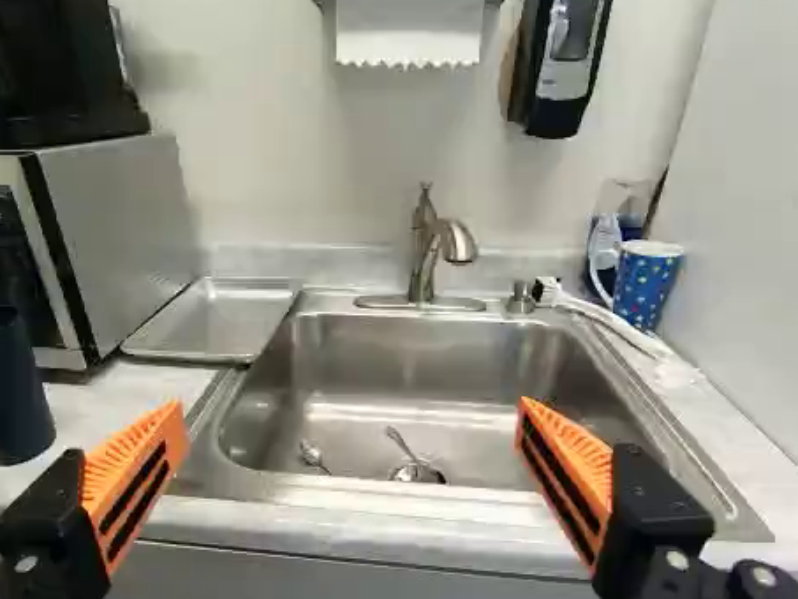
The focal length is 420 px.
<question>How long would the blue patterned cup be if I held it up to a ruler?</question>
<answer>roughly 13.5 centimetres</answer>
<question>Give me the depth of the microwave.</question>
<answer>roughly 54.6 centimetres</answer>
<question>What depth would a depth sensor at the camera report for the blue patterned cup?</question>
<answer>roughly 66.8 centimetres</answer>
